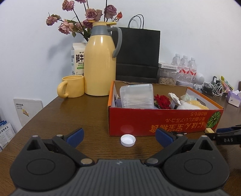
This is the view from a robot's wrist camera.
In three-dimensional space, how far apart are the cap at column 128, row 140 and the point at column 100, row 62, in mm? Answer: About 314mm, straight-line.
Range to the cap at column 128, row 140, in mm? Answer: The depth is 215mm.
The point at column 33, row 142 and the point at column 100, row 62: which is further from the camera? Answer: The point at column 100, row 62 is the more distant one.
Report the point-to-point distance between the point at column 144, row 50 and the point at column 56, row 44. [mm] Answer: roughly 580mm
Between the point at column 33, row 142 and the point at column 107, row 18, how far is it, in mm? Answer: ~543mm
